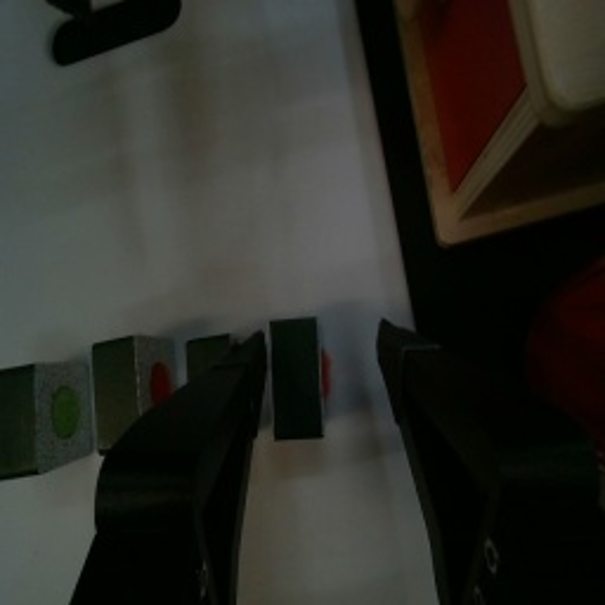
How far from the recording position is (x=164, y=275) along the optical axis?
0.199 metres

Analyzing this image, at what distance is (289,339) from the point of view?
0.510 feet

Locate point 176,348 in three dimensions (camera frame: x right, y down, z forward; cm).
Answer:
(-6.8, 1.8, 19.5)

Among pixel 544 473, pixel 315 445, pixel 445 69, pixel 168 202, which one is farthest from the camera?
pixel 168 202

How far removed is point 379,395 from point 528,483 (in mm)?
111

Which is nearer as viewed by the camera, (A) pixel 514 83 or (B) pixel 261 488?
(A) pixel 514 83

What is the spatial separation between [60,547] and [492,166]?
9.53 inches

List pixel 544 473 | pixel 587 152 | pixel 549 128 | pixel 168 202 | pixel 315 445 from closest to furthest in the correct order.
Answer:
pixel 544 473 < pixel 549 128 < pixel 587 152 < pixel 315 445 < pixel 168 202

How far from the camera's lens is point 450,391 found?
90mm

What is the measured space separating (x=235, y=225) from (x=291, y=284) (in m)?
0.039

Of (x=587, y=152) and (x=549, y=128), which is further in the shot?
(x=587, y=152)

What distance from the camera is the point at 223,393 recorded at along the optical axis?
9.6cm

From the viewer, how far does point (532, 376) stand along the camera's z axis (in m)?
0.165

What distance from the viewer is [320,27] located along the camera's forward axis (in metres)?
0.204

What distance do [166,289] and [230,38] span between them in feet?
0.368

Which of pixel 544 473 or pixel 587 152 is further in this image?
pixel 587 152

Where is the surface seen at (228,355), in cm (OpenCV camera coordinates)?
(-2.5, 1.3, 11.9)

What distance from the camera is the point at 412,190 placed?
0.623ft

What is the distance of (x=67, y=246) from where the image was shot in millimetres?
207

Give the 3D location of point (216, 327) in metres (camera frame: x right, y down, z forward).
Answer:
(-0.046, 0.009, 0.193)

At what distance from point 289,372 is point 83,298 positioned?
0.418 feet

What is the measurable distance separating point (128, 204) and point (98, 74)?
65 mm

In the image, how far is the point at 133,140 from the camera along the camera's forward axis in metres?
0.209
